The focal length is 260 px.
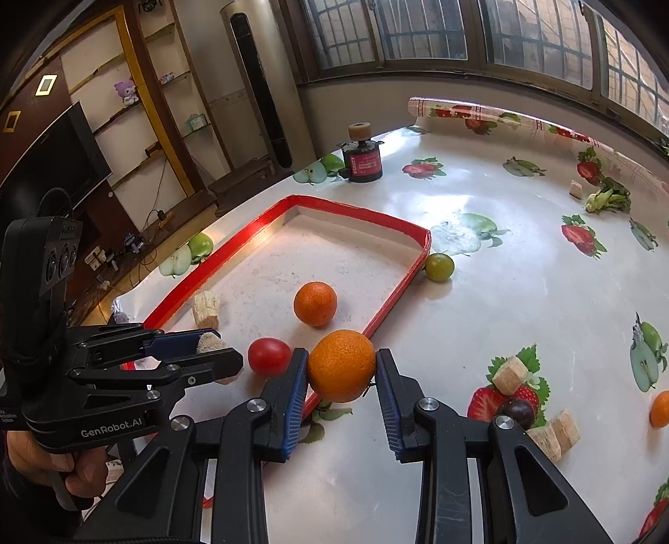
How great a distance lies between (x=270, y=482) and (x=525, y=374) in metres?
0.19

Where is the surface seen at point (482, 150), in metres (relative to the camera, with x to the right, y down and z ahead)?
(0.291, -0.248, 0.414)

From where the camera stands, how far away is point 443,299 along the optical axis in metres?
0.21

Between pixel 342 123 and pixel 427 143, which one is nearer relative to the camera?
pixel 427 143

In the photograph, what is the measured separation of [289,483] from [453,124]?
25.82 inches

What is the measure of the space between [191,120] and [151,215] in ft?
2.62

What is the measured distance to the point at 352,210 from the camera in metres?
0.29

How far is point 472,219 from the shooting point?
0.28 m

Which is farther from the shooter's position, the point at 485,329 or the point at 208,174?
the point at 208,174

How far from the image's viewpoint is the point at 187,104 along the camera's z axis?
4.697ft

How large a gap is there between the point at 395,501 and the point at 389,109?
1729mm

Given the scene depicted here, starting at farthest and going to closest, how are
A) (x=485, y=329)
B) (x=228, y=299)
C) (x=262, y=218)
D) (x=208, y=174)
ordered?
(x=208, y=174)
(x=262, y=218)
(x=228, y=299)
(x=485, y=329)

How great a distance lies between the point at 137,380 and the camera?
9.1cm

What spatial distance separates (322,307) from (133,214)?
2118 millimetres

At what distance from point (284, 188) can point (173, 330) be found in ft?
0.88

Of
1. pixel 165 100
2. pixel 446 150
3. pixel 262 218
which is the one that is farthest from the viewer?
pixel 165 100

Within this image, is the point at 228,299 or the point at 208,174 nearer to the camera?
the point at 228,299

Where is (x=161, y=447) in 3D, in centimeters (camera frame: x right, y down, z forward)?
(-4.8, 4.7, 4.7)

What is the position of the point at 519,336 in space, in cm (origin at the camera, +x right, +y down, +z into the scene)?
(15.0, 5.0, 16.7)

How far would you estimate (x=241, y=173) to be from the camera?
4.806ft

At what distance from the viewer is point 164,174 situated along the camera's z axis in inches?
62.81

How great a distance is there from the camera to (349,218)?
299mm

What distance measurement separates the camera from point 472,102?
95.7 centimetres
